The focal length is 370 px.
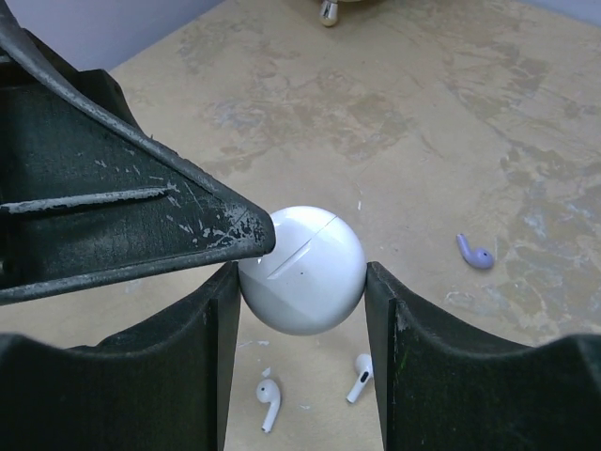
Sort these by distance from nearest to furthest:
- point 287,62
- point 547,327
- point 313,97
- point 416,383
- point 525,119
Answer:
point 416,383
point 547,327
point 525,119
point 313,97
point 287,62

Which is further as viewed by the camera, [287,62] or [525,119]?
[287,62]

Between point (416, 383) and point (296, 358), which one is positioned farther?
point (296, 358)

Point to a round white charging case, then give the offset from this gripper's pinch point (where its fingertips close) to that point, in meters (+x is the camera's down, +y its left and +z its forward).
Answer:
[302,282], offset (0.003, 0.000, -0.018)

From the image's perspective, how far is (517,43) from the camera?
392mm

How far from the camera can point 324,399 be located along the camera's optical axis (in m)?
0.252

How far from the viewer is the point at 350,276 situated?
0.133m

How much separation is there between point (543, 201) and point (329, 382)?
0.221 m

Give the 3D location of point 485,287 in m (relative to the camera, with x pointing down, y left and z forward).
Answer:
(0.042, -0.131, 0.269)

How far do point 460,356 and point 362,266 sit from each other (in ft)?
0.261

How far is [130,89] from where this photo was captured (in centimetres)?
48.6

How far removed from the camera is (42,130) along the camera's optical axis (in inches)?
4.09

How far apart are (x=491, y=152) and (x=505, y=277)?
0.395 ft

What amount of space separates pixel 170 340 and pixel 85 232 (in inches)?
2.05

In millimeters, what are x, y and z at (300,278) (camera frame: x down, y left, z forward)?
(17, 2, 132)

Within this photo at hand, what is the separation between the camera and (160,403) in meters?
0.066

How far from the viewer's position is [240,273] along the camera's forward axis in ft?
0.447

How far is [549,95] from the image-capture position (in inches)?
13.70
